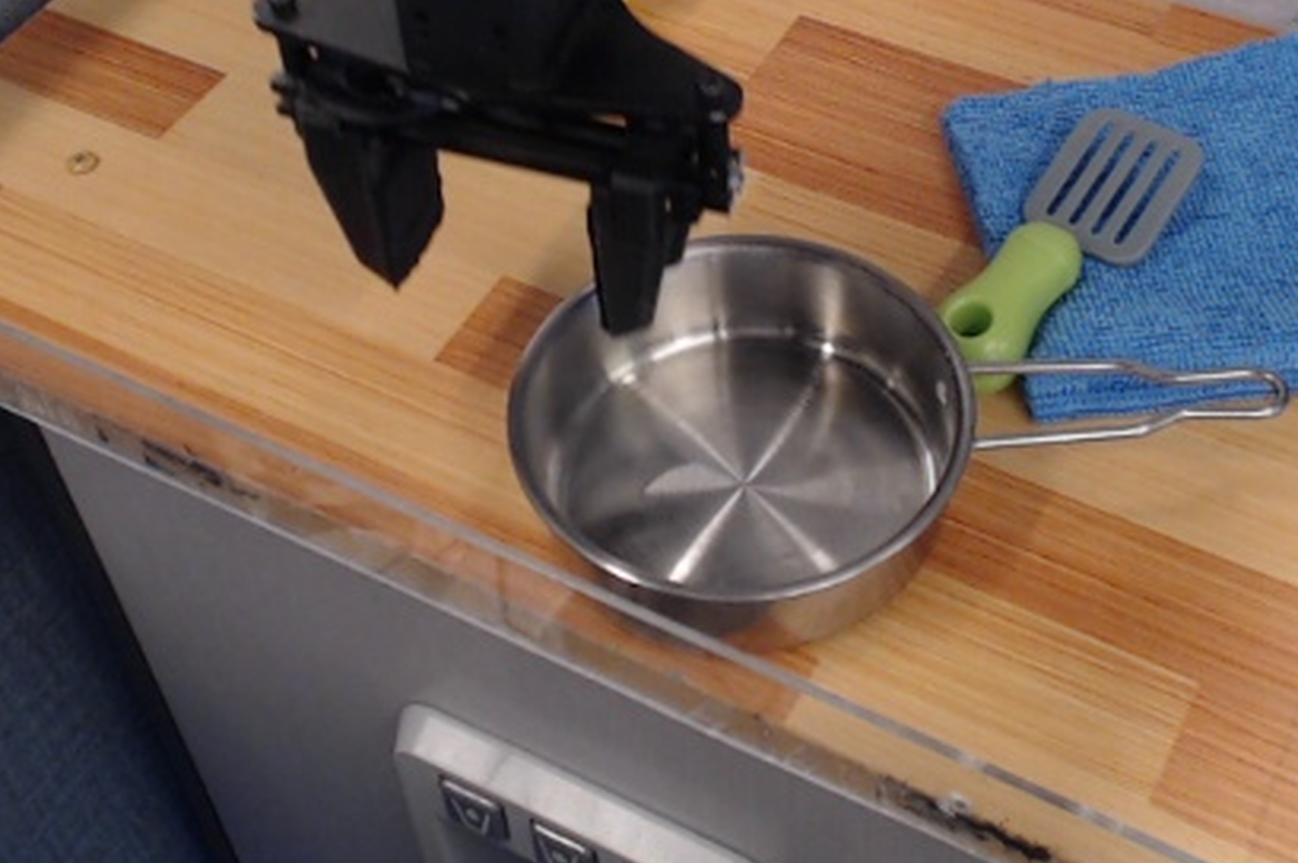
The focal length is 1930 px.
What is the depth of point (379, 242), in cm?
41.8
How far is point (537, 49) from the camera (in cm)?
37.0
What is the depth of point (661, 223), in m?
0.39
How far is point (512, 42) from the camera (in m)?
0.36
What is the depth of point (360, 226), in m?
0.42
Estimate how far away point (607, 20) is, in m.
0.39
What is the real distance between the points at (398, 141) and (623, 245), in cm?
6.0
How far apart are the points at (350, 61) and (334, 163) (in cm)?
2.2
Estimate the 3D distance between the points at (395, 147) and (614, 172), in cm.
6.1
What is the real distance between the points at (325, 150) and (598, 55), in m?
0.06
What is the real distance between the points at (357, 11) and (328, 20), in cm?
0.6
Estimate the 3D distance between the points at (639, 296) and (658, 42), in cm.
5.5
